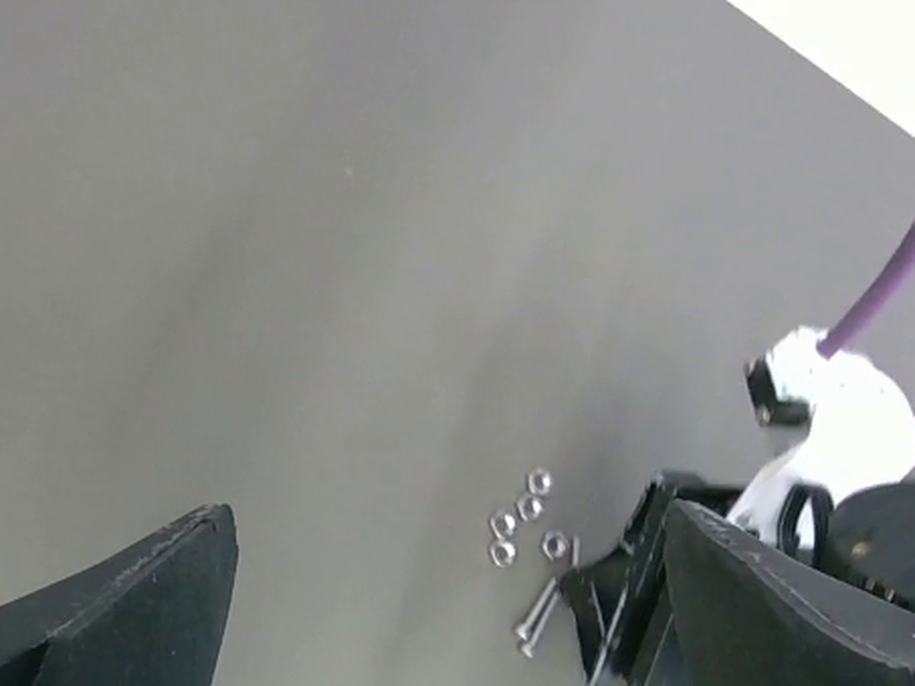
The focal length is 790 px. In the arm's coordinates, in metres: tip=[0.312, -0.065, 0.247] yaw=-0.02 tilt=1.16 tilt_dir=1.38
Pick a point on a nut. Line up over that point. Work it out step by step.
Nut: pixel (501, 551)
Where the gripper would land: (265, 583)
Gap right in the image ≈ 0.117 m
Gap up in the image ≈ 0.018 m
Image right, in the arm's axes = (cos(yaw), sin(yaw)) = (cos(-0.02), sin(-0.02)) = (1.000, -0.020)
Image up, in the arm's axes = (-sin(yaw), cos(yaw)) = (0.020, 1.000)
Move = gap right × image right + gap up × image up = 0.117 × (1.000, -0.020) + 0.018 × (0.020, 1.000) = (0.117, 0.016) m
Target = tip + move = (0.312, -0.065) + (0.117, 0.016) = (0.429, -0.049) m
Distance to move = √(0.117² + 0.016²) = 0.118 m
Already lined up (within 0.02 m)? 0.118 ≥ 0.02, so no
